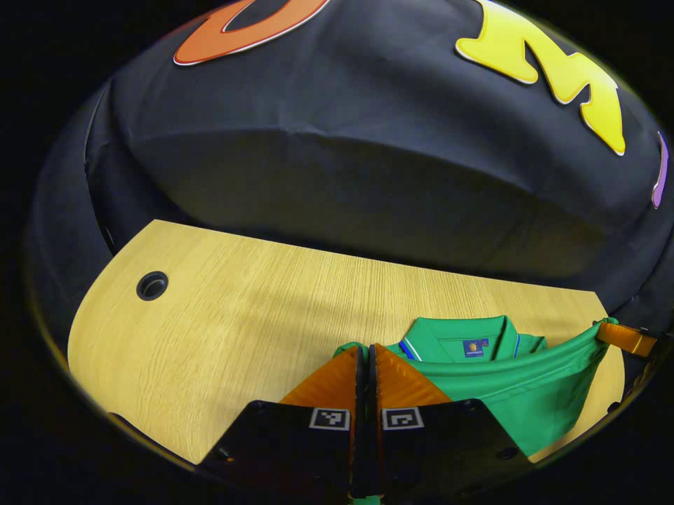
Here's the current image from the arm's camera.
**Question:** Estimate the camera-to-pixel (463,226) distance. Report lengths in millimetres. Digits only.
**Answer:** 251

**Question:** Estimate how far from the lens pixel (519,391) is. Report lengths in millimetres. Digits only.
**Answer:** 138

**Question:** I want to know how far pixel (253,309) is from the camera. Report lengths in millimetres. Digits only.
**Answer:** 226

